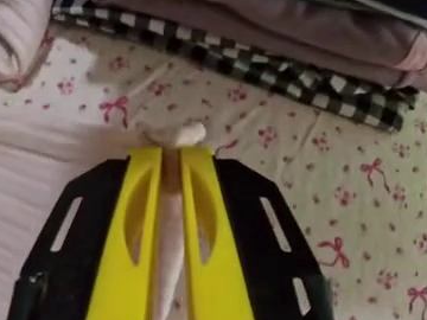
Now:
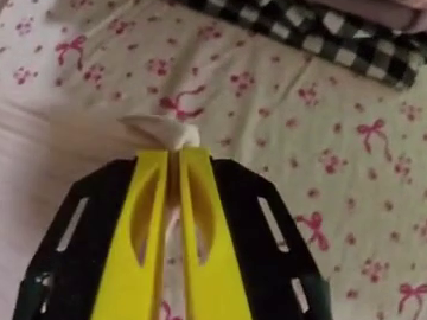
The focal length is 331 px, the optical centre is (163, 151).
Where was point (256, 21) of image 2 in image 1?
[274, 84]
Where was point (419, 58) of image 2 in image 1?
[405, 106]
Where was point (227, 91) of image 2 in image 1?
[256, 144]
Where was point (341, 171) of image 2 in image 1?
[352, 202]
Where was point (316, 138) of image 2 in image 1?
[330, 178]
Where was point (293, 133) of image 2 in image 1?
[312, 175]
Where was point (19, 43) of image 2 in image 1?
[62, 101]
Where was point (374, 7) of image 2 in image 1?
[370, 71]
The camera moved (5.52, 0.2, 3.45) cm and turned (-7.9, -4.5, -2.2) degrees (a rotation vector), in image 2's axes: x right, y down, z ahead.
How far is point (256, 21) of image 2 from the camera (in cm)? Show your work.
Match in image 1: (274, 84)
Lens distortion: too large to triangulate
Depth ≈ 23.2 cm
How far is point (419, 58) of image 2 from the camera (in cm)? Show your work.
Match in image 1: (405, 106)
Lens distortion: too large to triangulate
Depth ≈ 19.9 cm
